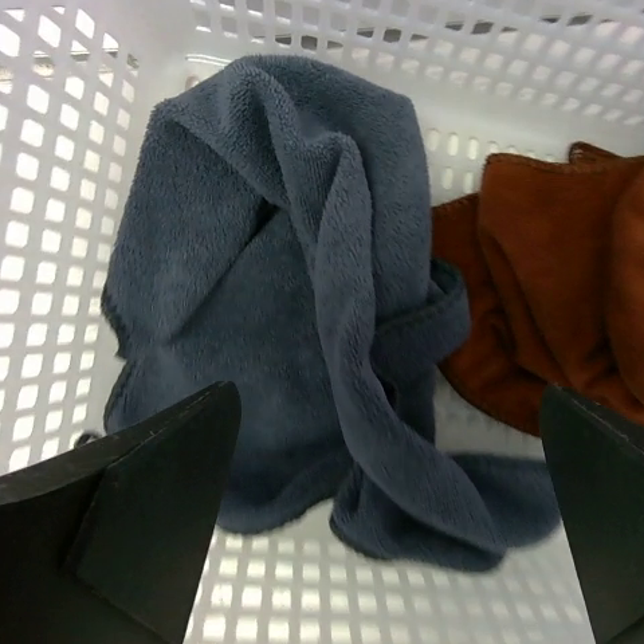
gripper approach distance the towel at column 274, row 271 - 0.059 m.
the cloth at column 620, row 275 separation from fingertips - 0.102 m.
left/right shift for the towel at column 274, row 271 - Left: 0.040 m.
